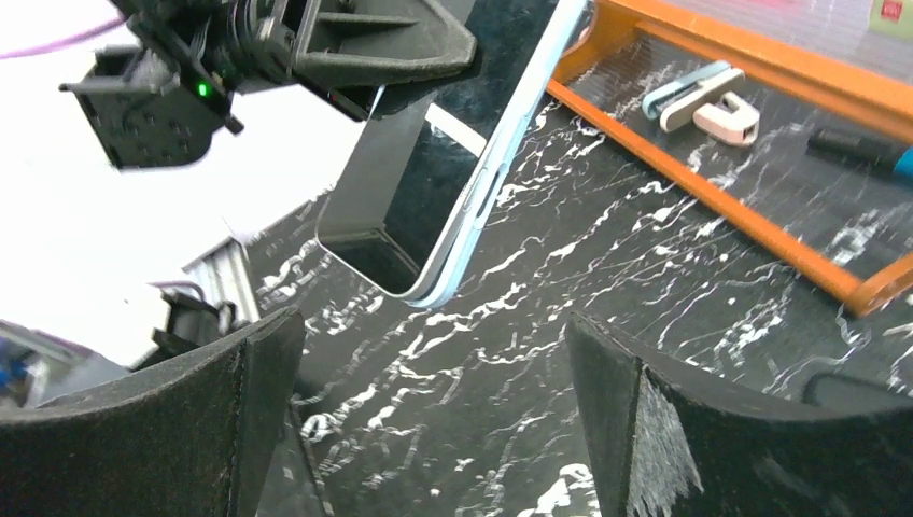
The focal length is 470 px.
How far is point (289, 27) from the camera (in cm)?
21.6
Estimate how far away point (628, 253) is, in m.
0.484
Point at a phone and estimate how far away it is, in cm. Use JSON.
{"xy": [404, 215], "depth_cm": 18.4}
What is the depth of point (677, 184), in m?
0.514
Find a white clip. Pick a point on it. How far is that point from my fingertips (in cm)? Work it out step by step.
Where the fingertips would meet: at (432, 318), depth ≈ 14.9 cm
White clip: at (727, 119), depth ≈ 49.6 cm
Forward = object depth - fingertip depth = 49.6 - 14.9 = 34.7 cm
Right of the fingertips ≈ 29.7 cm
Down from the fingertips ≈ -17.2 cm
Total distance = √(forward² + right² + down²) = √(34.7² + 29.7² + (-17.2)²) = 48.8 cm
